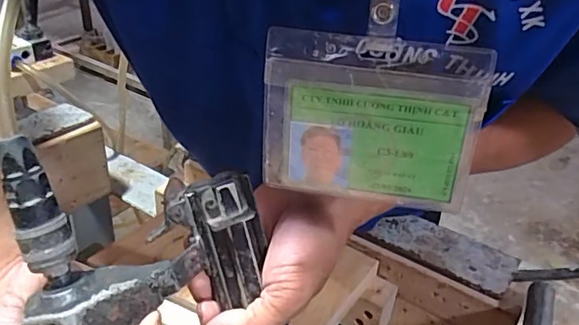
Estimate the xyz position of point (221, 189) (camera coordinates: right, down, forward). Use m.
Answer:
(-0.041, 0.016, 0.309)

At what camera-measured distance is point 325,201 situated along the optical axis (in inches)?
13.29

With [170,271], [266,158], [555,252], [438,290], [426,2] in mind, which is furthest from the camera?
[555,252]

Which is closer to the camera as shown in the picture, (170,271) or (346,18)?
(346,18)

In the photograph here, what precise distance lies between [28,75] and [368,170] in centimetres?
57.9

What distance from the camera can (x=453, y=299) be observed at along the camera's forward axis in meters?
0.462

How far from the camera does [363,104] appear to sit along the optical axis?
0.238 metres

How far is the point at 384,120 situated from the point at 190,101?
17.1 cm

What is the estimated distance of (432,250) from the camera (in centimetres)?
48.8

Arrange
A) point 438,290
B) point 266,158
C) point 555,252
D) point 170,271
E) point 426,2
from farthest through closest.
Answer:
point 555,252 > point 438,290 > point 170,271 > point 266,158 > point 426,2

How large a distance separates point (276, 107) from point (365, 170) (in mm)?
54

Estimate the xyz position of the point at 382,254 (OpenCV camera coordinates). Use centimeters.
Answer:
(8.9, 8.8, 48.8)

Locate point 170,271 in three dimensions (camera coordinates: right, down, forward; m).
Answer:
(-0.072, 0.066, 0.308)

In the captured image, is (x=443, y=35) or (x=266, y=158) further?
(x=266, y=158)

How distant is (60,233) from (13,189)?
3.4cm

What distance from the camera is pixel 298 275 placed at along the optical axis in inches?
12.31

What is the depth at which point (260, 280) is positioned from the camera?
0.328 meters

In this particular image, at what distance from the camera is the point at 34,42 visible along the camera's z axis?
690mm

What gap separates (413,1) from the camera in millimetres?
221

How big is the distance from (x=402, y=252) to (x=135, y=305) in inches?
10.65

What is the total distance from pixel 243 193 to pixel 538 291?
0.273m

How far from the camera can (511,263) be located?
1.556 feet
